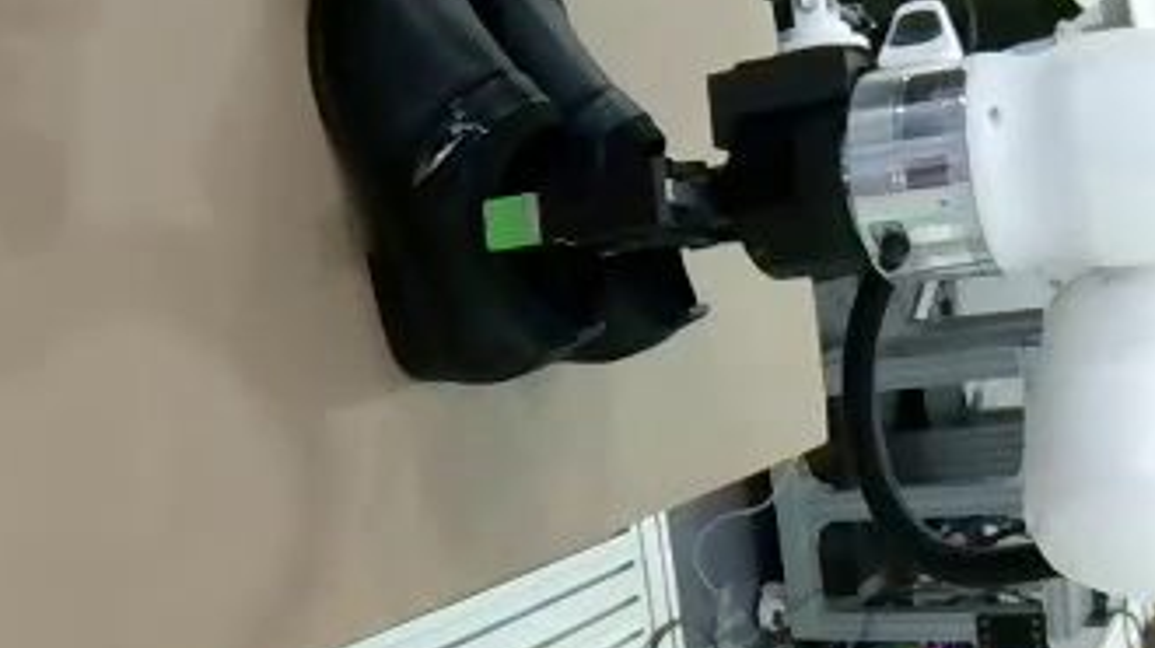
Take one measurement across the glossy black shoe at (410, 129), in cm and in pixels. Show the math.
True size ≈ 10.2 cm
Opposite edges: (339, 151), (537, 92)
Size in the image = sqrt((537 - 339)^2 + (151 - 92)^2) = 207 px
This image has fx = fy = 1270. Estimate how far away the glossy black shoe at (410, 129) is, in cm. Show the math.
Depth = focal length * true size / size in the image = 1270 * 10.2 / 207 = 62.6 cm
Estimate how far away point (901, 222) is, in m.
0.468
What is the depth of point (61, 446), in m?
0.486
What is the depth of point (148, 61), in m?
0.526
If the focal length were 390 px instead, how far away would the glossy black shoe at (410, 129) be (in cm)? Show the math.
Depth = focal length * true size / size in the image = 390 * 10.2 / 207 = 19.2 cm
